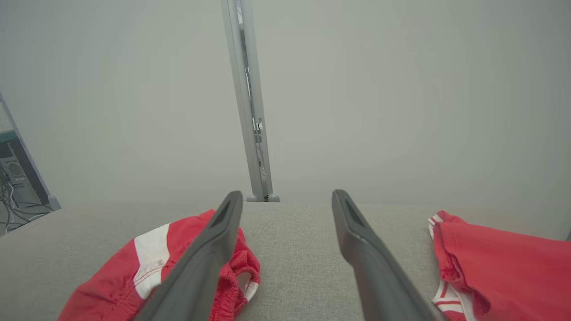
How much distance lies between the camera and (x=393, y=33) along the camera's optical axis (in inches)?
22.21

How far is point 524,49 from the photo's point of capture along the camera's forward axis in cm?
51.3

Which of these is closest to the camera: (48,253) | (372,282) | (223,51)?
(372,282)

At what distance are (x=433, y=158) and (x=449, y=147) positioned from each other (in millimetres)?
49

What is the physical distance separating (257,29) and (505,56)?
0.62 meters

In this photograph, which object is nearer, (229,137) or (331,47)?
(331,47)

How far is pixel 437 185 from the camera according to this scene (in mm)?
649

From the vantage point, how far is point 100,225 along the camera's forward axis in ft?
1.37

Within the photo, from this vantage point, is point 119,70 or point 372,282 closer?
point 372,282

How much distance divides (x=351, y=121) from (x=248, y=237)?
45.6cm

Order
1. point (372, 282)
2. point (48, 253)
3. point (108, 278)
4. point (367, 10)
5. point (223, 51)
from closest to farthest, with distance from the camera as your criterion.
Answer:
point (372, 282) → point (108, 278) → point (48, 253) → point (367, 10) → point (223, 51)

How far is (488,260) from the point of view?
0.754 feet

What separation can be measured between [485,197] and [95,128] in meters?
1.31

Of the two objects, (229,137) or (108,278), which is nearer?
(108,278)

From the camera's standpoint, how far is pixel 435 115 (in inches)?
23.51

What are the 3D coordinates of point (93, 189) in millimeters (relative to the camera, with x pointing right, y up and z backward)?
(-804, -119, -895)

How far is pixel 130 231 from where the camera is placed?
38.3 centimetres

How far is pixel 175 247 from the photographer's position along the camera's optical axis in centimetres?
20.8

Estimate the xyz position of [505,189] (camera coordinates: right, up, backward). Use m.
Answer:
(0.627, -0.081, -0.610)

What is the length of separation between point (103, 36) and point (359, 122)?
818 mm

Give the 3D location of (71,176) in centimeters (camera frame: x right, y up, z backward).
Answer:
(-89.3, -6.5, -89.2)

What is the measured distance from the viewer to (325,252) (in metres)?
0.29

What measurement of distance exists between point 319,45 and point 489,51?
16.04 inches
